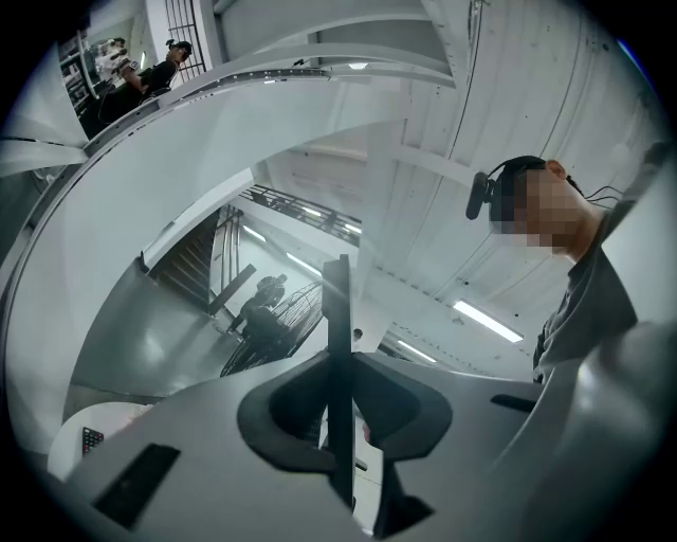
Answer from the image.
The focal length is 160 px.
what is distance of the spot at pixel (260, 266) to the camera
(1) 675cm (2) 256cm (3) 416cm (4) 1097cm
=> 3
distance camera the spot at pixel (323, 219)
(1) 409cm (2) 873cm
=> 1
Along the viewing direction, how far away is the spot at pixel (280, 161)?
(1) 817cm (2) 214cm (3) 523cm (4) 334cm
=> 3
Which is the more faraway one, the spot at pixel (279, 320) or the spot at pixel (414, 304)?
(1) the spot at pixel (279, 320) (2) the spot at pixel (414, 304)
=> 2
What is the distance between the camera and the spot at pixel (331, 326)?
(1) 11cm (2) 6cm (3) 4cm (4) 19cm
=> 1
How far are the spot at pixel (331, 326) and the spot at pixel (280, 161) from each other?
(1) 701cm (2) 1418cm
=> 1
